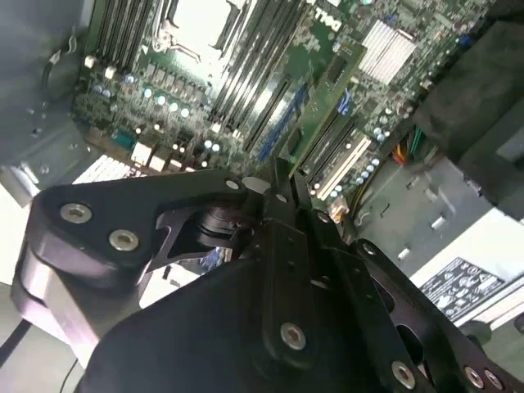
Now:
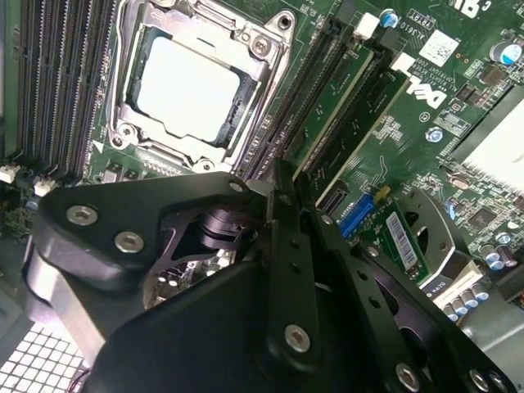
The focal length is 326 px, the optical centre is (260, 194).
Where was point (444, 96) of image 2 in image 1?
[340, 23]
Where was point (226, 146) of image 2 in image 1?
[221, 49]
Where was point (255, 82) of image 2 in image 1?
[239, 10]
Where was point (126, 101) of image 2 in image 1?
[166, 18]
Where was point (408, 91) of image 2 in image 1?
[321, 21]
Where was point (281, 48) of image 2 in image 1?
out of view
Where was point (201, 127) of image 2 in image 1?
[207, 35]
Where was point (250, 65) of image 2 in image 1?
[236, 0]
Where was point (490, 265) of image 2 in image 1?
[377, 138]
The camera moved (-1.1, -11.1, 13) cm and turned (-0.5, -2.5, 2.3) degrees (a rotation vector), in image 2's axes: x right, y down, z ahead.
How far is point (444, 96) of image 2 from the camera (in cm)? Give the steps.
Same point in image 1: (340, 23)
Lens distortion: small
Corrected for the turn = (340, 23) rotated by (0.5, 2.5, -2.3) degrees = (349, 14)
Shift in x = 349 - 444 = -95 px
Pixels from centre = 349 - 260 = 89 px
Depth = (focal length × move right - pixels from centre × move ahead) / shift = (326 × (-1.1) - 89 × 13) / (-95) = (-358.6 - 1157) / (-95) = -1515.6 / (-95) = 16.0 cm
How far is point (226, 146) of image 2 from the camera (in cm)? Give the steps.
Same point in image 1: (221, 49)
Lens distortion: small
Corrected for the turn = (221, 49) rotated by (0.5, 2.5, -2.3) degrees = (229, 48)
Shift in y = 48 - 146 = -98 px
Pixels from centre = 48 - 194 = -146 px
Depth = (focal length × move down - pixels from centre × move ahead) / shift = (326 × (-11.1) - (-146) × 13) / (-98) = (-3618.6 - (-1898)) / (-98) = -1720.6 / (-98) = 17.6 cm
